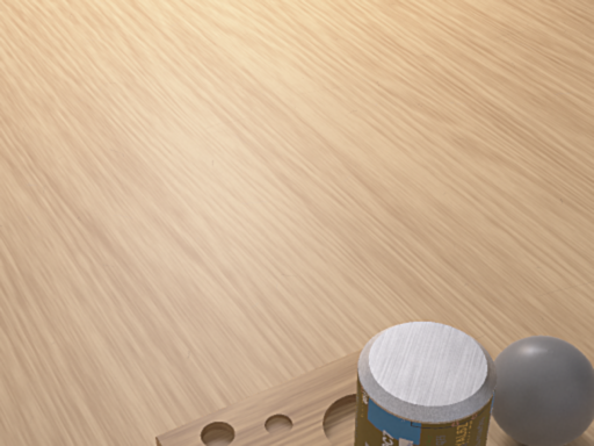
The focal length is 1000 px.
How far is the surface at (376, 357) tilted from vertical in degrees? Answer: 90
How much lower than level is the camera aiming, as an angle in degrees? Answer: 37
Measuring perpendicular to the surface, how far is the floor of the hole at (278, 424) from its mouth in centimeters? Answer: 0.3
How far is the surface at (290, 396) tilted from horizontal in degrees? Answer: 0
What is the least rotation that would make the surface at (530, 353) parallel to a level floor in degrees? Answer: 21
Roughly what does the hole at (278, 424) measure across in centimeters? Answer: 1.5
